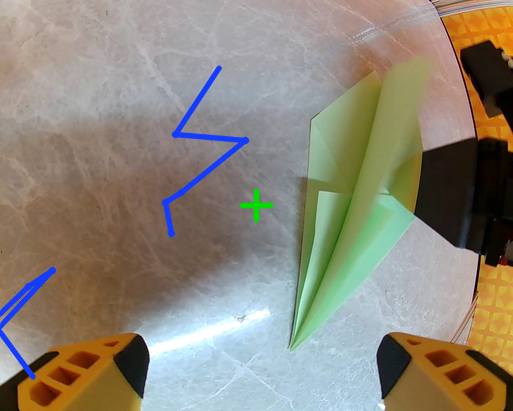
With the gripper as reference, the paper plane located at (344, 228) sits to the right.
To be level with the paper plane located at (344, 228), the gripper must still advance 75mm.
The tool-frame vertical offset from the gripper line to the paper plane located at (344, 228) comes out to 2mm up.
